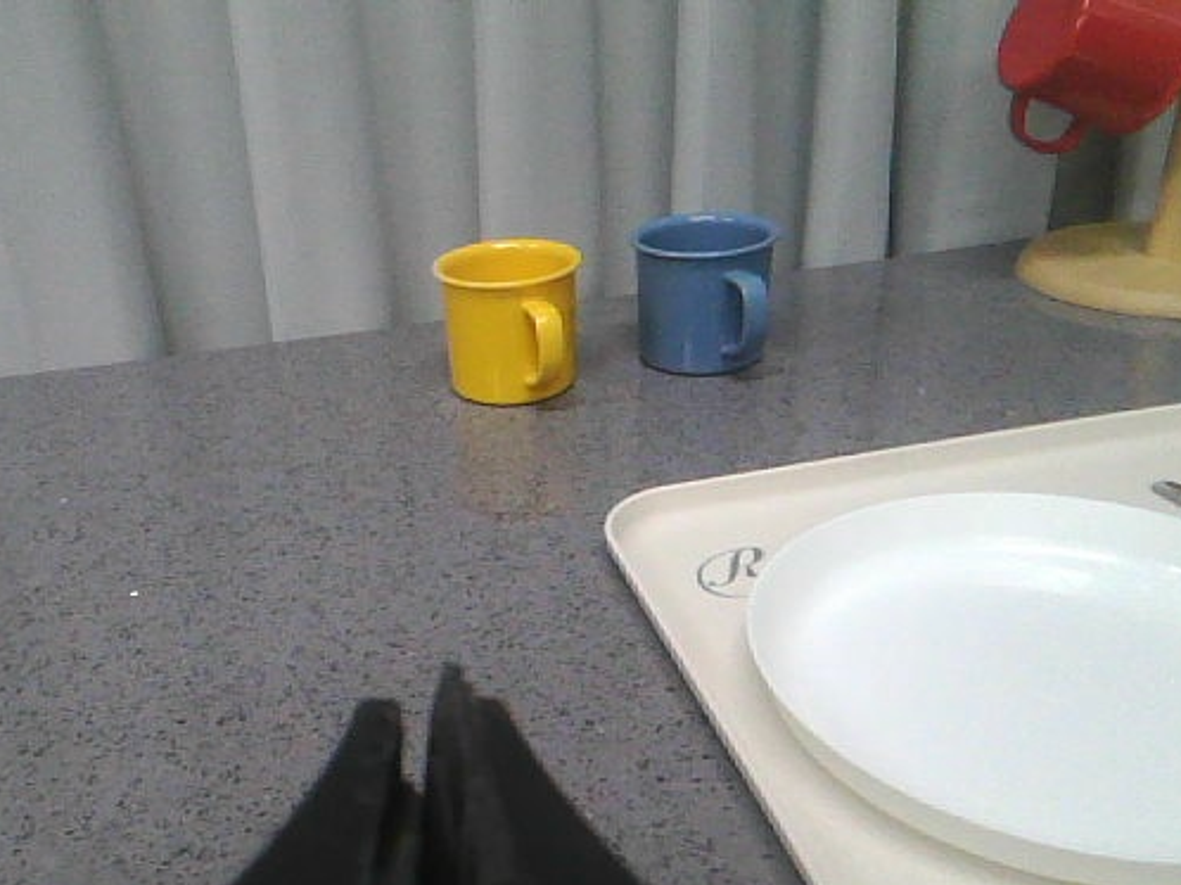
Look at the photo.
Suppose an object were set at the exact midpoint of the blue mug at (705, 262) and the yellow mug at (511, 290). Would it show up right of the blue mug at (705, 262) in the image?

No

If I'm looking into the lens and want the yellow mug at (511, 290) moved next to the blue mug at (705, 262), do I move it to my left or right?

Left

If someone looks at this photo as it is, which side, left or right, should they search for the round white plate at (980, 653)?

Right

